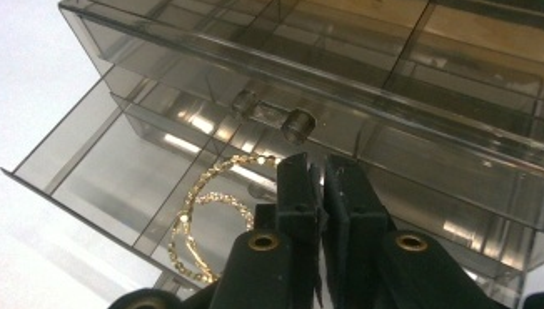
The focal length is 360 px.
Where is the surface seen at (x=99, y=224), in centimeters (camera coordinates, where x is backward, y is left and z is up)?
(-22.5, 10.7, -4.4)

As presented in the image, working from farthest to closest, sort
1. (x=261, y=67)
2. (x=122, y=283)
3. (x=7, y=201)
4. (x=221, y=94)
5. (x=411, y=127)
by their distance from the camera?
1. (x=7, y=201)
2. (x=122, y=283)
3. (x=221, y=94)
4. (x=261, y=67)
5. (x=411, y=127)

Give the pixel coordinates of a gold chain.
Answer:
[206, 212]

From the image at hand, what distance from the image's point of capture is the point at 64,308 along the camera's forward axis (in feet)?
0.648

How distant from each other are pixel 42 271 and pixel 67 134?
0.277ft

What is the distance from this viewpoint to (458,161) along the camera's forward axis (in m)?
0.122

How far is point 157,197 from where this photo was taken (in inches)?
9.16

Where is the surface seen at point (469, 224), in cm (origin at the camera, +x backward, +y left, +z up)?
(-19.8, -11.1, -3.9)

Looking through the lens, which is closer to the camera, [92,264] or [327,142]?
[327,142]

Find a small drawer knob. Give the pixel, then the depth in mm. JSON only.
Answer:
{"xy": [299, 122], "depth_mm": 142}

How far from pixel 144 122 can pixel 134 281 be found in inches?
3.91

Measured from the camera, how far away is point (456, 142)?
11.4 cm

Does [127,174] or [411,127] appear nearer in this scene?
[411,127]

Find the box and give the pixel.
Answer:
(428, 42)

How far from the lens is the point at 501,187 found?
0.395 ft

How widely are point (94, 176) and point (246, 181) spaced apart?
10.4cm

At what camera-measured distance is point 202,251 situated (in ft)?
0.688

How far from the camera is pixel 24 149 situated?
0.266 m

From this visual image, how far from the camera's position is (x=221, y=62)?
0.148 metres

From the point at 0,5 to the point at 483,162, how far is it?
1.510ft
